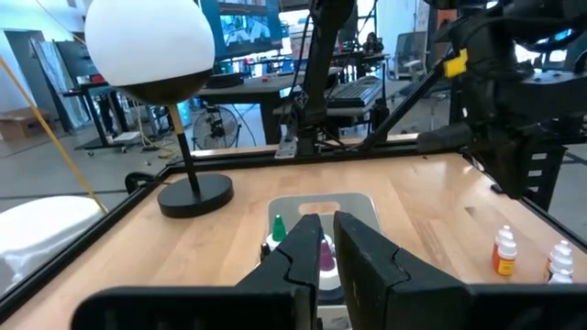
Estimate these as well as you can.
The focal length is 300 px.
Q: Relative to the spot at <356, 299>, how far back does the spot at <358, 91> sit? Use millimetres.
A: 1050 millimeters.
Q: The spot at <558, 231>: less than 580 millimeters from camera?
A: Yes.
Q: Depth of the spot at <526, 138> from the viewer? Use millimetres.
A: 318 millimeters.
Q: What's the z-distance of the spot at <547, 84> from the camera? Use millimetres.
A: 261 millimeters.
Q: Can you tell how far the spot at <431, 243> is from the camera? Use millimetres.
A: 433 millimeters.
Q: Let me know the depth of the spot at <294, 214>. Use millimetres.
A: 426 millimeters.
